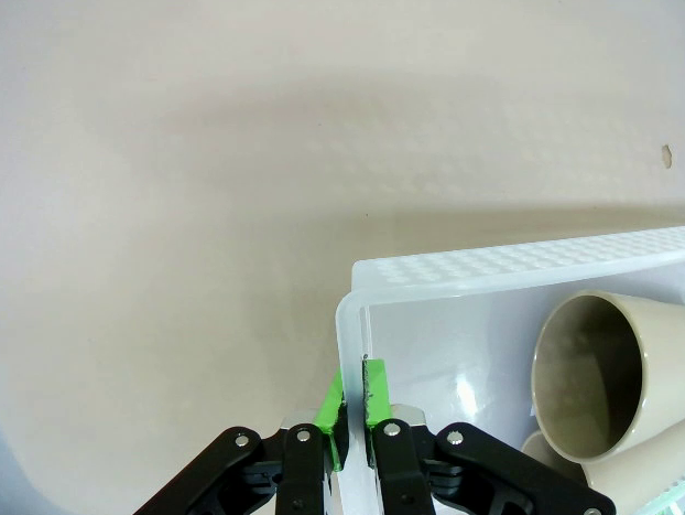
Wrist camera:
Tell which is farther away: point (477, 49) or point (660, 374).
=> It would be point (477, 49).
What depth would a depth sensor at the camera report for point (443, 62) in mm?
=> Point (443, 62) sits about 185 millimeters away.
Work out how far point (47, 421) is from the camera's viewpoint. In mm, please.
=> Estimated at 267 millimeters.
